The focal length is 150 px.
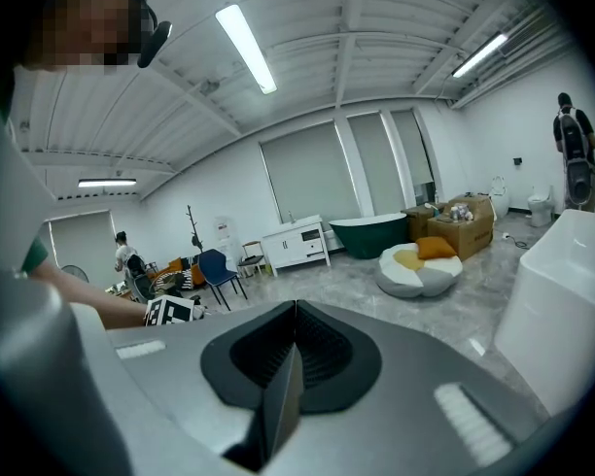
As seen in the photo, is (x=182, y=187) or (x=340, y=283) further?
(x=182, y=187)

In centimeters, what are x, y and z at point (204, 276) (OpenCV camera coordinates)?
(-134.1, 57.6, 191.6)

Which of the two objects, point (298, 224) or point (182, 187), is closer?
point (298, 224)

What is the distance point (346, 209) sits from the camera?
2775mm

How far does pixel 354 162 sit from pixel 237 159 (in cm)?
233.1

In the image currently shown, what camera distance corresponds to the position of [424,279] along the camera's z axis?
1069mm

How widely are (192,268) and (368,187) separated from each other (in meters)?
3.850

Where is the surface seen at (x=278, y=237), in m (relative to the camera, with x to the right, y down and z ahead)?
(-0.309, -0.007, 2.385)

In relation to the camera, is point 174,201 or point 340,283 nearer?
point 340,283

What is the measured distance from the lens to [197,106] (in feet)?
4.019

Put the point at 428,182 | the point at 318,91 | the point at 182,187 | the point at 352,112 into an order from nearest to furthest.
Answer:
the point at 318,91 < the point at 352,112 < the point at 428,182 < the point at 182,187

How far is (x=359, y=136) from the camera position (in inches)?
93.96

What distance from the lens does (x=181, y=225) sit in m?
3.168

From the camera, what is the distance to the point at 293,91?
1719mm

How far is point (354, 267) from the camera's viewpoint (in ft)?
6.863

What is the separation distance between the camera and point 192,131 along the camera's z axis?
1.863 m

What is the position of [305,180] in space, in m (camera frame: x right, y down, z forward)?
(0.162, -1.119, 2.723)

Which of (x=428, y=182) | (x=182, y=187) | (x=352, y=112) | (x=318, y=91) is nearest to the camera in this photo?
(x=318, y=91)

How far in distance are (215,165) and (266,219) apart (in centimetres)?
167.7

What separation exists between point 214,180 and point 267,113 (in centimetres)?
177.8

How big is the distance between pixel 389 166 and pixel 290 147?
6.635 feet

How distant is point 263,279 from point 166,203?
3.356 m

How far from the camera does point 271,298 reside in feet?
6.236
